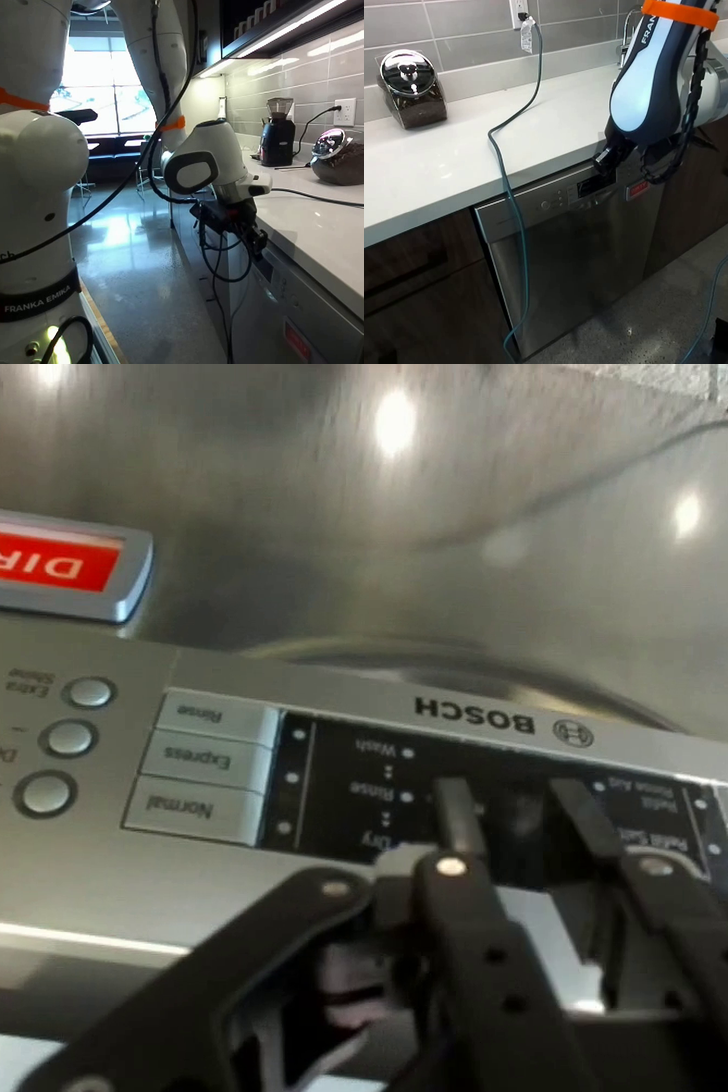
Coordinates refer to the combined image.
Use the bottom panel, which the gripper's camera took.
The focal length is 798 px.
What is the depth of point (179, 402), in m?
0.466
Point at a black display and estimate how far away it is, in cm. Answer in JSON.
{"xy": [341, 765], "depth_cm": 19.8}
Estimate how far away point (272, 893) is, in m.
0.119
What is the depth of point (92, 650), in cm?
21.3
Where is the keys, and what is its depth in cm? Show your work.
Pixel: (205, 764)
Edge pixels: (147, 750), (266, 770)
Apparent span = √((266 − 147)² + (770 − 750)²) = 121 px
True span ≈ 2.8 cm
Distance = focal length × true span / apparent span = 798 × 2.8 / 121 = 18.5 cm
